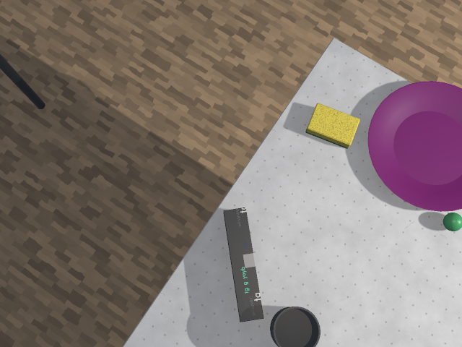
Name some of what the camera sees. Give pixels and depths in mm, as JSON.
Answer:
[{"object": "ball", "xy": [452, 222], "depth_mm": 974}, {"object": "sponge", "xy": [333, 126], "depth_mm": 1028}]

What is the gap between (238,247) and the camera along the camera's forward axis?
949 millimetres

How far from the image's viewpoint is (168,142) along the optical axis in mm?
1745

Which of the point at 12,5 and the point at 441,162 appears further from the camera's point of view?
the point at 12,5

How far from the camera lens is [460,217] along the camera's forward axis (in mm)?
978

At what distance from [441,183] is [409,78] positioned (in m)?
0.877

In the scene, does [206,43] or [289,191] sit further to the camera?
[206,43]

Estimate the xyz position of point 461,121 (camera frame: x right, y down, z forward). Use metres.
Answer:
(0.461, -0.103, 1.053)

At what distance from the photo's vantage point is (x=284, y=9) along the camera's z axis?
1869 mm

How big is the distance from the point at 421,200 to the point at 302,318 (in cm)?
31.7

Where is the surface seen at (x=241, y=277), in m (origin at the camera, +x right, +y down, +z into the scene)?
(0.019, 0.185, 0.935)

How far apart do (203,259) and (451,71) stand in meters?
1.260

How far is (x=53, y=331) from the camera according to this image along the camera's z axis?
5.233 ft

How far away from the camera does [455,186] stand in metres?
1.018

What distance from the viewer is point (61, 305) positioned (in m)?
1.614

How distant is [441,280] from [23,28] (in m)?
1.586

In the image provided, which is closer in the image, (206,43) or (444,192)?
(444,192)

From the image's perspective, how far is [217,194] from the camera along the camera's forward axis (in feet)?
5.580
